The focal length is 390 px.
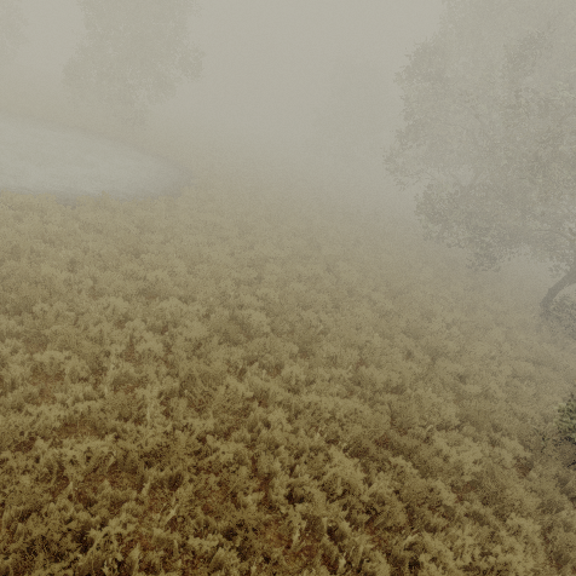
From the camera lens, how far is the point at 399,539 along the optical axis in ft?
18.4

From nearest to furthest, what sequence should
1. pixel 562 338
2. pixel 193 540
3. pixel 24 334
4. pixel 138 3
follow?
pixel 193 540 → pixel 24 334 → pixel 562 338 → pixel 138 3

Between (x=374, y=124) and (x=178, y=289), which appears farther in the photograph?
(x=374, y=124)

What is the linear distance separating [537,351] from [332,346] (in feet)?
29.2

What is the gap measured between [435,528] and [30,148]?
71.7ft

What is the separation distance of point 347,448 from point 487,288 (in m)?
17.2

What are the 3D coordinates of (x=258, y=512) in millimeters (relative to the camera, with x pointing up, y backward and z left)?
(-3032, -4936, 400)

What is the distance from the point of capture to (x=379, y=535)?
566cm

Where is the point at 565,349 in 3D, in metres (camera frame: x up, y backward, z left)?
(-2.64, -16.84, -11.53)

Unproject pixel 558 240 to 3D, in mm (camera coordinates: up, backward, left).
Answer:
(2389, -21876, -14216)

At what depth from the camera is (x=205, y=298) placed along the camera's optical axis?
9860 millimetres

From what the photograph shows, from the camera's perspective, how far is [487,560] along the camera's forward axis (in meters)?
5.72

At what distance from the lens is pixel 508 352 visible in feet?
44.6

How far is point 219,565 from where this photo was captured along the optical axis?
435cm

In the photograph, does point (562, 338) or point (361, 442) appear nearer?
point (361, 442)

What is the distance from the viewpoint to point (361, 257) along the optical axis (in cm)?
1882

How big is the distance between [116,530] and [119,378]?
3.02 metres

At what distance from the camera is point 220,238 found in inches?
588

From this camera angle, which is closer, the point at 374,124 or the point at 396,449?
the point at 396,449

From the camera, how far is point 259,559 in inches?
165

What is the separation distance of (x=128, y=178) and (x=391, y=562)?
1910 centimetres

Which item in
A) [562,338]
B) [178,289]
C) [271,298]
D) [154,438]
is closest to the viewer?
[154,438]
